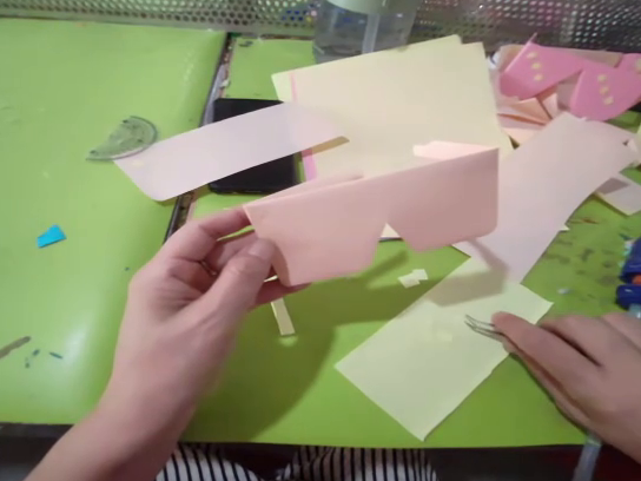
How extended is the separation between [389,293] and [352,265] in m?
0.095

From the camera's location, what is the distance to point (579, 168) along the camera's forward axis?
0.377 metres

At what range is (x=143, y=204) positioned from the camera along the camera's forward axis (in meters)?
0.294

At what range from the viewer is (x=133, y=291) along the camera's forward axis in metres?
0.161

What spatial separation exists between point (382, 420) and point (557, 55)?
477 mm

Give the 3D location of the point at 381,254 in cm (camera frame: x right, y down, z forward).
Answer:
(4.7, 1.5, 30.3)

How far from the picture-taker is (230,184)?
1.070 ft

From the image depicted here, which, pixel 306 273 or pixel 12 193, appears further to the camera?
pixel 12 193

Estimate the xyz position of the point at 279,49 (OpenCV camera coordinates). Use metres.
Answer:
(-0.055, -0.324, 0.480)

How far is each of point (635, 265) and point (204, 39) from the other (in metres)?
0.551

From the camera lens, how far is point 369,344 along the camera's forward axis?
254mm

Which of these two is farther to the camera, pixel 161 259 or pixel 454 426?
pixel 454 426

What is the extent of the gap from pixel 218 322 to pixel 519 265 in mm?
257

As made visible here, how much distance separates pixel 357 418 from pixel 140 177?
0.943 feet

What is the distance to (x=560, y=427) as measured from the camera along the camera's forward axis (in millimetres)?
244

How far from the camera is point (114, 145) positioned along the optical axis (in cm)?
32.9

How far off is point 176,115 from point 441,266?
316 mm

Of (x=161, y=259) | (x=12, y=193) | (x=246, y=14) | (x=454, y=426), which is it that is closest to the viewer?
(x=161, y=259)

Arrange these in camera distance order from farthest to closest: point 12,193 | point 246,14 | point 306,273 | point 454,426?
1. point 246,14
2. point 12,193
3. point 454,426
4. point 306,273

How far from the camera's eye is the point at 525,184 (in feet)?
1.184

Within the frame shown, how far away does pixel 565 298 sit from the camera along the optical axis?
30.6cm

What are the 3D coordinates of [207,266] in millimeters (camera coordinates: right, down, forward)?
(-59, 18, 186)
